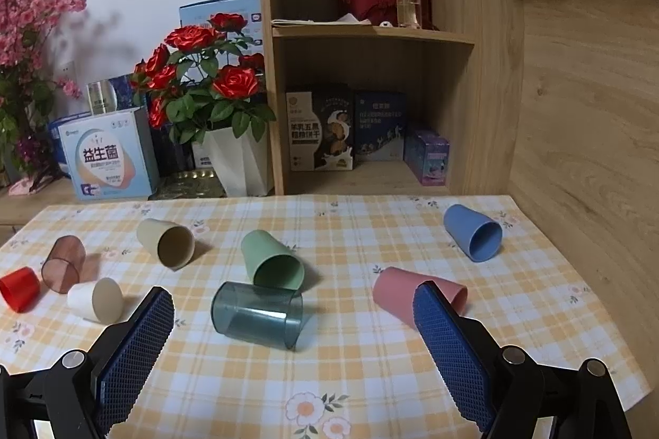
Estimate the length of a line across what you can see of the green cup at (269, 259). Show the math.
True span ≈ 7.8 cm
Endpoints: (244, 257), (301, 262)
Span in the image = √((301 − 244)² + (262 − 257)²) = 57 px
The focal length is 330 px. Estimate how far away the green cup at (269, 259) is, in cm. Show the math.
Distance from the camera = focal length × true span / span in the image = 330 × 7.8 / 57 = 45.2 cm
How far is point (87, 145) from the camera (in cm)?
77.0
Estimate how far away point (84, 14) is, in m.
0.855
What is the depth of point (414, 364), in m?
0.319
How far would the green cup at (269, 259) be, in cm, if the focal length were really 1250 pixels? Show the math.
Distance from the camera = focal length × true span / span in the image = 1250 × 7.8 / 57 = 171.1 cm
